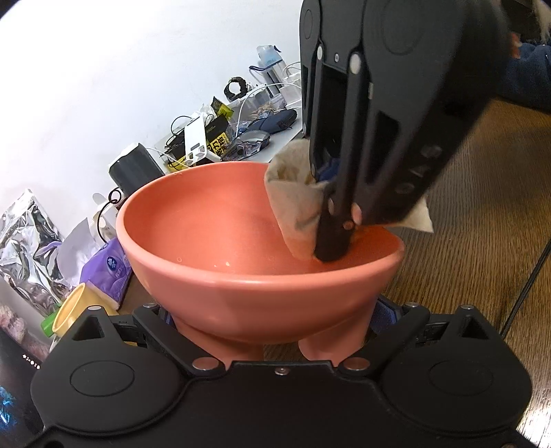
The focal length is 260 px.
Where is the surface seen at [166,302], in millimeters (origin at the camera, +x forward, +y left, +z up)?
(71, 35, -23)

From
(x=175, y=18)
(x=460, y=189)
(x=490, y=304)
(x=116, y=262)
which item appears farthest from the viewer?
(x=175, y=18)

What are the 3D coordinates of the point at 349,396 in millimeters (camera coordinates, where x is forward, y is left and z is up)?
(48, -15, -39)

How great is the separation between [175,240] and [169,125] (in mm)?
616

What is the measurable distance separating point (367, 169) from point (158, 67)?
0.75 meters

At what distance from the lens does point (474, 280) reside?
0.411 feet

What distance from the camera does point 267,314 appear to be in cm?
6.5

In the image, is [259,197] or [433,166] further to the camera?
[259,197]

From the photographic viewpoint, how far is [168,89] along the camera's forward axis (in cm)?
60.3

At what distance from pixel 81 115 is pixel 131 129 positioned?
15.1 cm

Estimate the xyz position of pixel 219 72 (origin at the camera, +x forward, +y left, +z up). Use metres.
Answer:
(0.703, 0.201, 0.498)

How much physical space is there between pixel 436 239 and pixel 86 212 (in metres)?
0.66

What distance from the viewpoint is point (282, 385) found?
54 millimetres

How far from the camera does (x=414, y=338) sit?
0.07m

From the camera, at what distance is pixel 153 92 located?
57.3cm

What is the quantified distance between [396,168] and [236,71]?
0.87 meters

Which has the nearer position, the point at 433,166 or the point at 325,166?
the point at 433,166

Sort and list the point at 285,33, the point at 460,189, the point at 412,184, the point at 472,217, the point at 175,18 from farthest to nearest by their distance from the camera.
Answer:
1. the point at 285,33
2. the point at 175,18
3. the point at 460,189
4. the point at 472,217
5. the point at 412,184

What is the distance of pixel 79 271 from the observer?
0.33m

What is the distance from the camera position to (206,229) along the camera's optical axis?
157mm

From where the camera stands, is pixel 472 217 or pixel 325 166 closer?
pixel 325 166

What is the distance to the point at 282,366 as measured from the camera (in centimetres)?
6.1

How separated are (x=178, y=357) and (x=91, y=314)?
0.05 m
